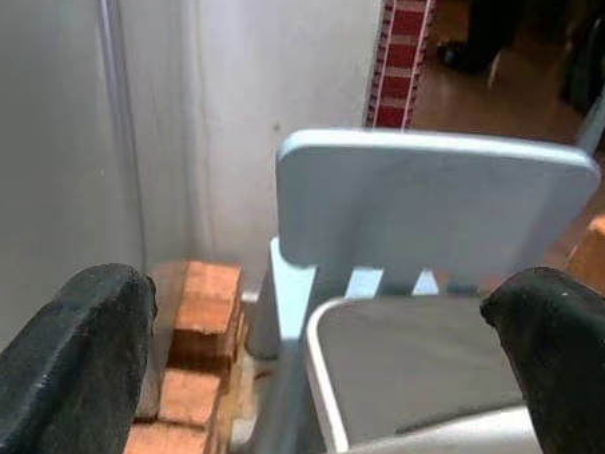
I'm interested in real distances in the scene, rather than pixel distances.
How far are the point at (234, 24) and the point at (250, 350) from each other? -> 61.6 centimeters
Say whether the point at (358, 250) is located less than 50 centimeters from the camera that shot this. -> no
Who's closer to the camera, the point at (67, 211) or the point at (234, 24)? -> the point at (67, 211)
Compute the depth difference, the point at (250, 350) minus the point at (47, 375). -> 103.0 centimeters
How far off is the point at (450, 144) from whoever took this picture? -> 54.4 centimeters
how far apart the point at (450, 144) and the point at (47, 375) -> 52.3 centimeters
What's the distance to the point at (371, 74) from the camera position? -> 86.8 centimeters
